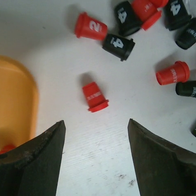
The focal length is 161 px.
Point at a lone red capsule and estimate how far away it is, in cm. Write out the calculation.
Location: (95, 97)
Endpoints: (89, 83), (100, 110)
Apparent size = √((100 - 89)² + (110 - 83)²) = 29 px
True size ≈ 4.3 cm
Distance from the camera = focal length × true size / apparent size = 161 × 4.3 / 29 = 23.9 cm
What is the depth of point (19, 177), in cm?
6.2
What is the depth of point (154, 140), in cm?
8.9
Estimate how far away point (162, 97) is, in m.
0.282
